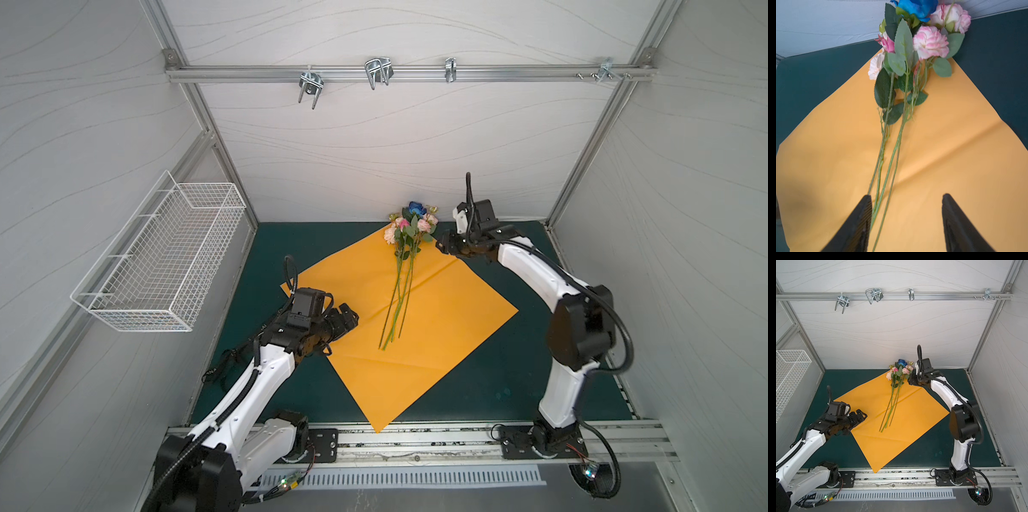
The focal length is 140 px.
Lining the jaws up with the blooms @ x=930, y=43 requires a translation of 4.8 centimeters to the right and 9.2 centimeters up.
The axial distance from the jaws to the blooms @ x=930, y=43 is 19.7 centimeters.
